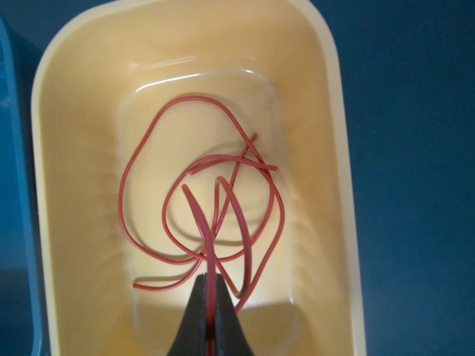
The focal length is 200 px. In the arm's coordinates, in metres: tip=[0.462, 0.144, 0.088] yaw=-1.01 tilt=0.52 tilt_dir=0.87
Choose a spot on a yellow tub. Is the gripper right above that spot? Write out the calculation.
Yellow tub: at (250, 53)
Going straight down, the gripper lands at: (221, 241)
Gap right in the image ≈ 0.024 m
Gap up in the image ≈ 0.128 m
Image right, in the arm's axes = (cos(yaw), sin(yaw)) = (cos(-1.01), sin(-1.01)) = (0.532, -0.847)
Image up, in the arm's axes = (-sin(yaw), cos(yaw)) = (0.847, 0.532)
Move = gap right × image right + gap up × image up = 0.024 × (0.532, -0.847) + 0.128 × (0.847, 0.532) = (0.121, 0.048) m
Target = tip + move = (0.462, 0.144) + (0.121, 0.048) = (0.583, 0.192) m
Length of the move = √(0.121² + 0.048²) = 0.130 m
Lined up (within 0.02 m)? 0.130 ≥ 0.02, so no
